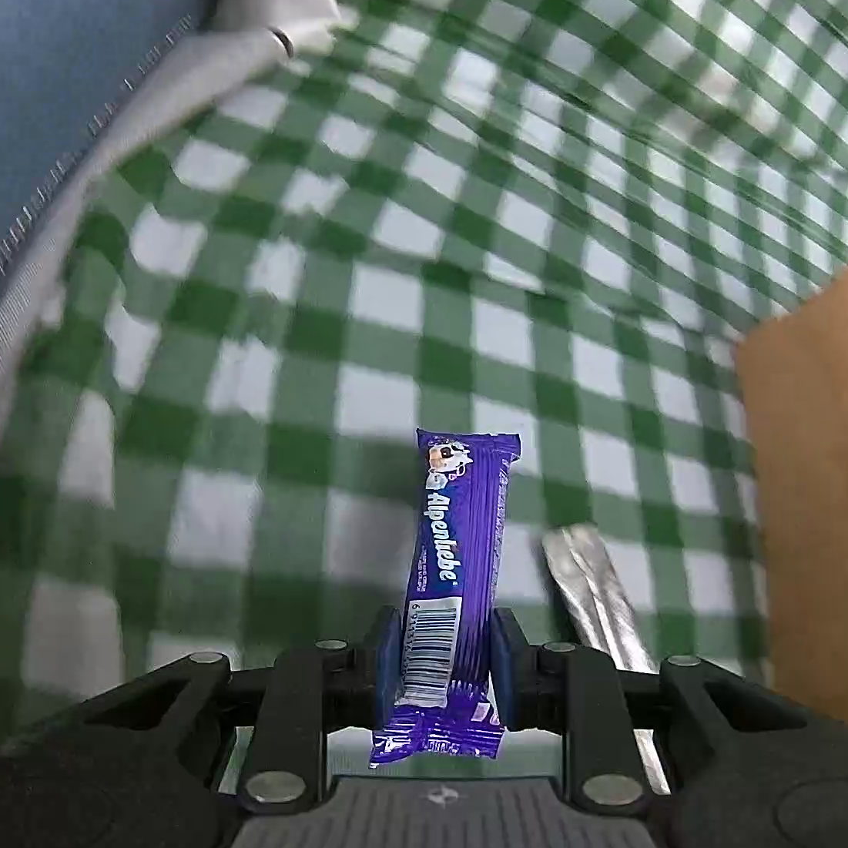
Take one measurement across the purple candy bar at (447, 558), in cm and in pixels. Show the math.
Physical size ≈ 8.6 cm
Opposite edges: (436, 751), (455, 434)
Size in the image = √((455 − 436)² + (751 − 434)²) = 318 px
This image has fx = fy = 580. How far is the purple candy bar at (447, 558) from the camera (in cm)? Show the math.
Depth = focal length × physical size / size in the image = 580 × 8.6 / 318 = 15.7 cm
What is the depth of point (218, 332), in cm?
21.2
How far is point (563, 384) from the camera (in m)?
0.287
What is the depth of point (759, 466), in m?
0.328
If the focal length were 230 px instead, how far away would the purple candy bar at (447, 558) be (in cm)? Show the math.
Depth = focal length × physical size / size in the image = 230 × 8.6 / 318 = 6.2 cm
